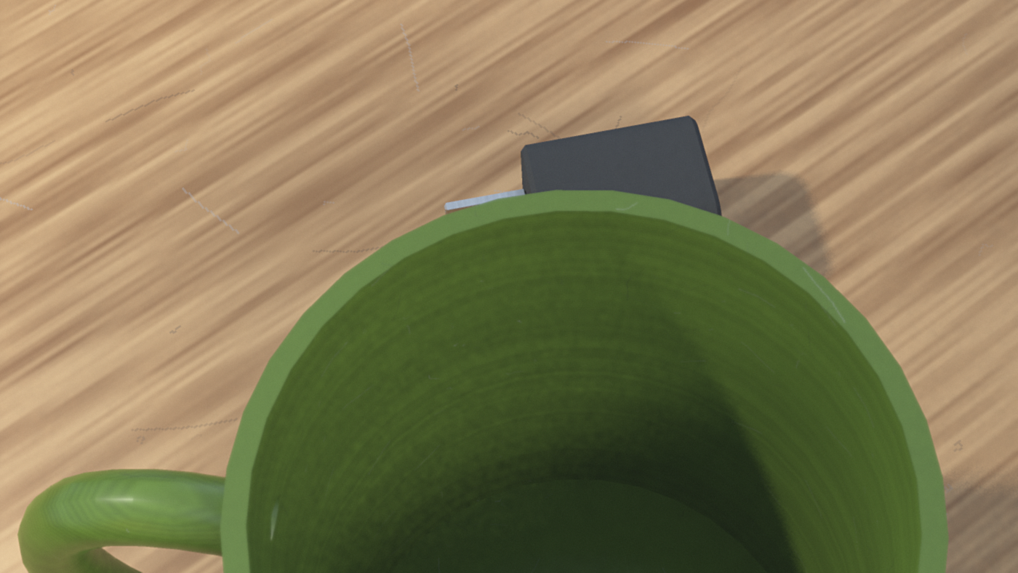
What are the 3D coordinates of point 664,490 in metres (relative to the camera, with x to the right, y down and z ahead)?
(0.027, 0.035, 0.296)

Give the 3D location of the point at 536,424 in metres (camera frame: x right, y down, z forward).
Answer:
(0.004, 0.022, 0.276)

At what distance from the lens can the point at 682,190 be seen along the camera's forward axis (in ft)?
0.981

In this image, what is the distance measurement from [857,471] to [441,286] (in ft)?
0.196

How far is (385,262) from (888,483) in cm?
6.8

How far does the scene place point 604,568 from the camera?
0.293m

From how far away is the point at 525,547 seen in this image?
0.968 ft

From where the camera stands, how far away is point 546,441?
283mm

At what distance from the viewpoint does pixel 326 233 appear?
0.329 metres

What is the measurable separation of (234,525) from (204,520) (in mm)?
16

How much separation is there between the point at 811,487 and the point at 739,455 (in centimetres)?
1.9

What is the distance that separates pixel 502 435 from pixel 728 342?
0.180 ft

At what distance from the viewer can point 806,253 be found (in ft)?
1.062

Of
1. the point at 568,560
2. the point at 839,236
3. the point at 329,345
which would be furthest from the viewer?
the point at 839,236

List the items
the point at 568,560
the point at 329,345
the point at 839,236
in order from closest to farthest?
1. the point at 329,345
2. the point at 568,560
3. the point at 839,236

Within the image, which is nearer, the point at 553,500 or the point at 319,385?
the point at 319,385

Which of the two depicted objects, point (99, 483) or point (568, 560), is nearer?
point (99, 483)

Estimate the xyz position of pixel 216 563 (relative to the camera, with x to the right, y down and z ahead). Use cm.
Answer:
(-5.1, 4.8, 30.0)

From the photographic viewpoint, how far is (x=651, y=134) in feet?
0.999

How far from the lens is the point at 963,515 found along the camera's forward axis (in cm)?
29.9

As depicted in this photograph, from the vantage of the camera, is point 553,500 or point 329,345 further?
point 553,500

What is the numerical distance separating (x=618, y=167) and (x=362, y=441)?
0.269ft

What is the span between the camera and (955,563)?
0.969 ft
